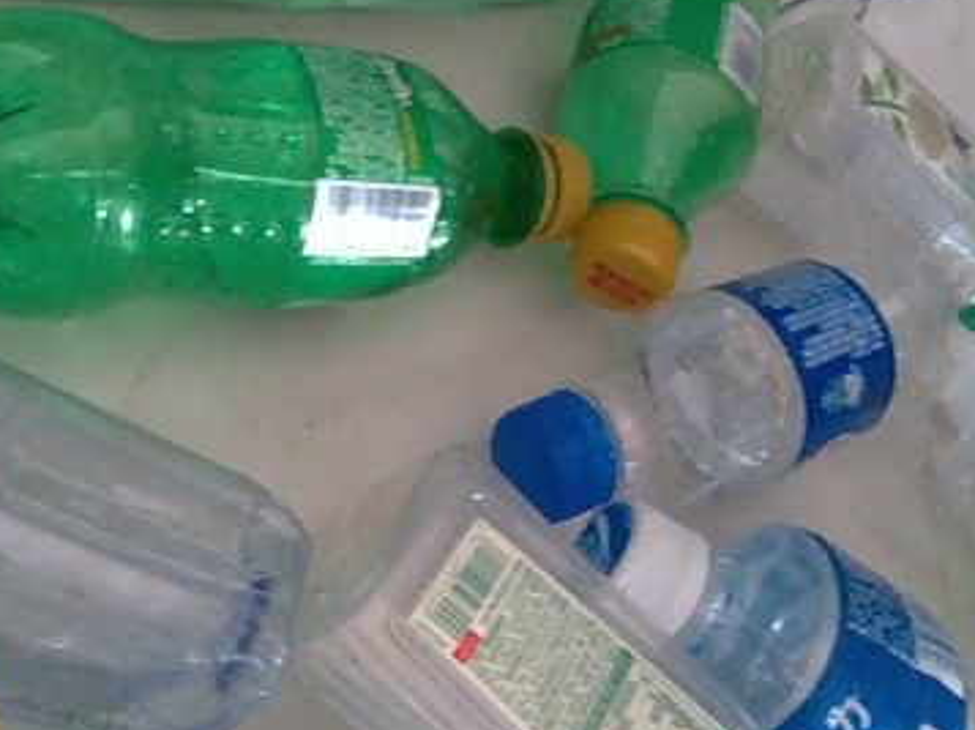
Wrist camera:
**Question:** How far left or right of the fingertips is the plastic bottles at (542, 684)? I need it in cm.
**Answer:** 0.5 right

